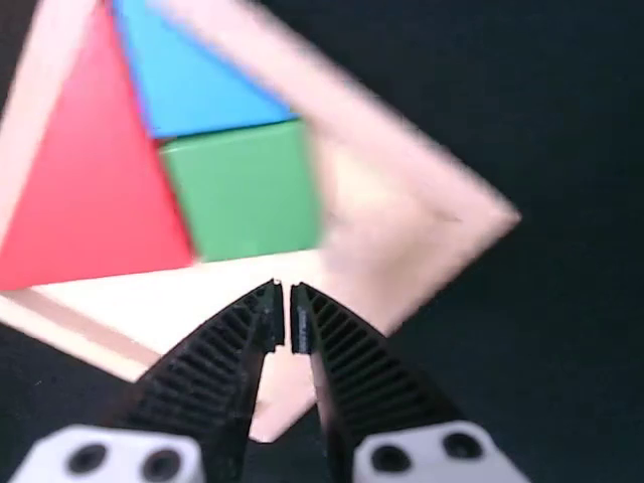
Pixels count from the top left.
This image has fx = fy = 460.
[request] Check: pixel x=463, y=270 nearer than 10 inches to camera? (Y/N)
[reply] Y
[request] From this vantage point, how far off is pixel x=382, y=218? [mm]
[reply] 131
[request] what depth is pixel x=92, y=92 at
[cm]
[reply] 11.4
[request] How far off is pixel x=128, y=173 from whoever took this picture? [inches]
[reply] 4.9
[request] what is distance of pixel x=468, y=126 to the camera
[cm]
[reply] 11.7
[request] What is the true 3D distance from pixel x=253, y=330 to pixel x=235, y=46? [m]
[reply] 0.066
